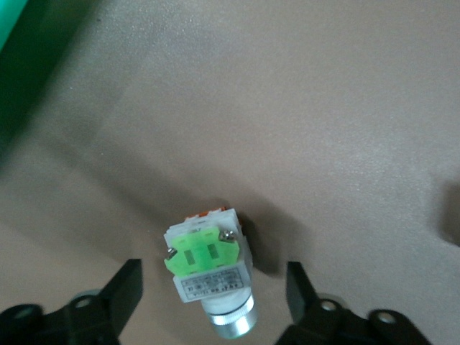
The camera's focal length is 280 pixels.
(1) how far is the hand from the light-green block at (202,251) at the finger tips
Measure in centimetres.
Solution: about 4.1 centimetres
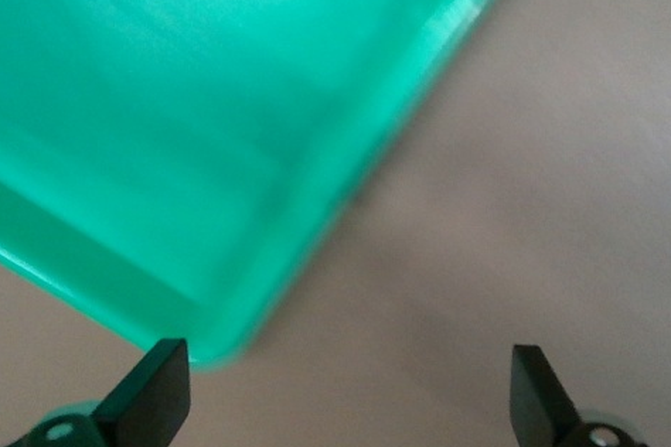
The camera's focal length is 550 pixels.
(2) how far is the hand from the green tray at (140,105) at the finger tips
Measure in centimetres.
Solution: about 16.0 centimetres
